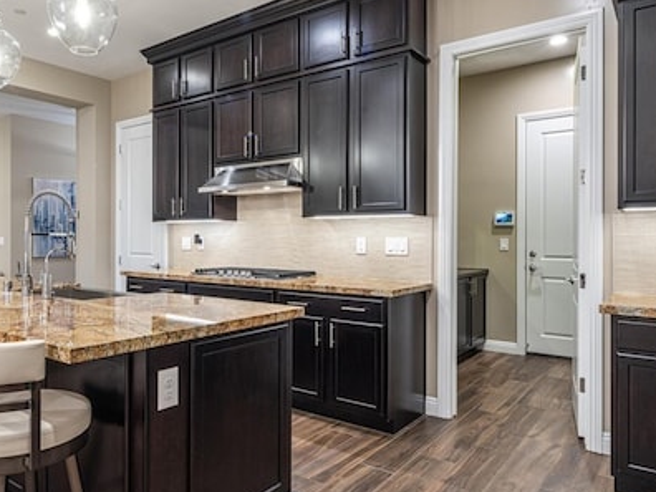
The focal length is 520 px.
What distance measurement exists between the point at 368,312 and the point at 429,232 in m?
0.81

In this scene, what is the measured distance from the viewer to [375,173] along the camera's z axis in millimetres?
3634

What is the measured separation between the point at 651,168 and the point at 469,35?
57.2 inches

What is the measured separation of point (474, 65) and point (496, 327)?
2698 millimetres

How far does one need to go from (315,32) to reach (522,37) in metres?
1.39

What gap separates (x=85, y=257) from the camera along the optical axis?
5.73 meters

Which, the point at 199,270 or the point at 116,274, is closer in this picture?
the point at 199,270

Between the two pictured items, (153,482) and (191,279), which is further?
(191,279)

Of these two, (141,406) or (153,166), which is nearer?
(141,406)

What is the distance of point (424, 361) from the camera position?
3.72 metres

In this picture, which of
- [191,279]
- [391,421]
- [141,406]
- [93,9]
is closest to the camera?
[141,406]

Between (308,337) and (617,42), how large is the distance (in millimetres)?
2440

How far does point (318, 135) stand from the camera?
3874 millimetres

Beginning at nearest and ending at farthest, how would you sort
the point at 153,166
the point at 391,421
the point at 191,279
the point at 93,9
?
the point at 93,9, the point at 391,421, the point at 191,279, the point at 153,166

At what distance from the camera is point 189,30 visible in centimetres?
454

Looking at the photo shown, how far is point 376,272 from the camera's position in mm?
3945

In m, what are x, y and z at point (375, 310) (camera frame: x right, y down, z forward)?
(0.27, 0.39, 3.25)

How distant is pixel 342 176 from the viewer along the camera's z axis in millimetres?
3781

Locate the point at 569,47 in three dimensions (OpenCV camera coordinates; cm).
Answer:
(211, -177, 501)

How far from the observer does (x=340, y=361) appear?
11.2ft

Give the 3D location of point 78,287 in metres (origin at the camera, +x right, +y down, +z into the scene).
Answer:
(-1.55, 0.26, 3.07)

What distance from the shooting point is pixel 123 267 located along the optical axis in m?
5.65

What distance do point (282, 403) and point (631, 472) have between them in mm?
1675
